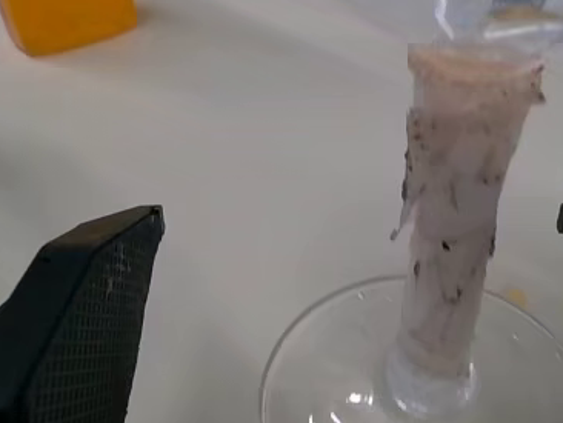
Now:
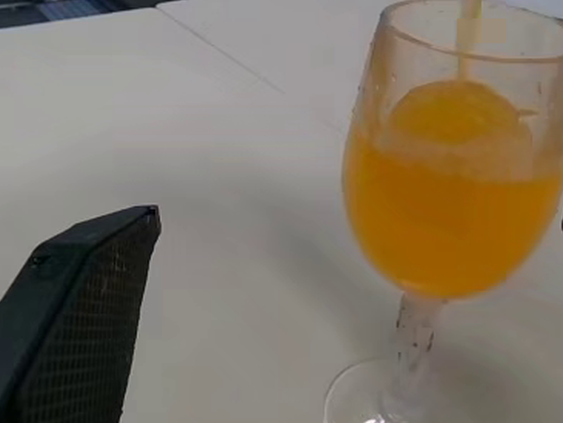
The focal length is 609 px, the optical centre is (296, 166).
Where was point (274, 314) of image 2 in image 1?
[210, 231]
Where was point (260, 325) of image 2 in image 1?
[185, 251]
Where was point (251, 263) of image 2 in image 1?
[173, 156]
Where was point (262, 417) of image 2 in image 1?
[184, 422]
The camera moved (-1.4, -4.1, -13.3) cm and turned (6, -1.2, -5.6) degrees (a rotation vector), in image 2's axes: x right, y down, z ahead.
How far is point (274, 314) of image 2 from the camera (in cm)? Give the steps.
Same point in image 1: (210, 231)
Lens distortion: small
Without the rotation = (210, 231) rotated by (-6, 1.2, 5.6) degrees = (213, 288)
Parallax in x = 213 - 274 = -61 px
Pixels from centre = 213 - 296 = -83 px
Depth = (focal length · move right - pixels from centre · move ahead) / parallax = (609 · (-1.4) - (-83) · (-13.3)) / (-61) = (-852.6 - 1103.9) / (-61) = -1956.5 / (-61) = 32.1 cm
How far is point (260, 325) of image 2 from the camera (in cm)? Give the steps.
Same point in image 1: (185, 251)
Lens distortion: small
Without the rotation = (185, 251) rotated by (-6, 1.2, 5.6) degrees = (185, 306)
Parallax in x = 185 - 260 = -75 px
Pixels from centre = 185 - 296 = -111 px
Depth = (focal length · move right - pixels from centre · move ahead) / parallax = (609 · (-1.4) - (-111) · (-13.3)) / (-75) = (-852.6 - 1476.3) / (-75) = -2328.9 / (-75) = 31.1 cm
